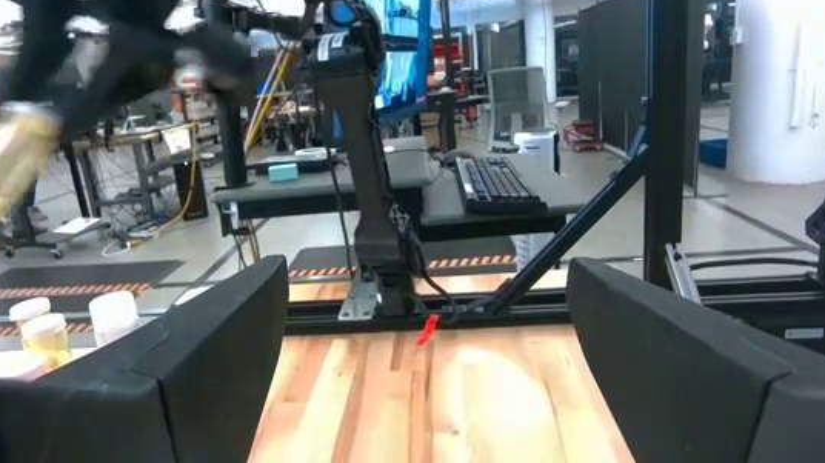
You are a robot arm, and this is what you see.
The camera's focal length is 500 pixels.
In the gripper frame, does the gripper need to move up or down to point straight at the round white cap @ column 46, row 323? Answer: down
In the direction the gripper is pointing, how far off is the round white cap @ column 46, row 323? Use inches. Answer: 8.2 in
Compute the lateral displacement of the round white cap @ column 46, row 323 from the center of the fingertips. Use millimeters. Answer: left: 257 mm
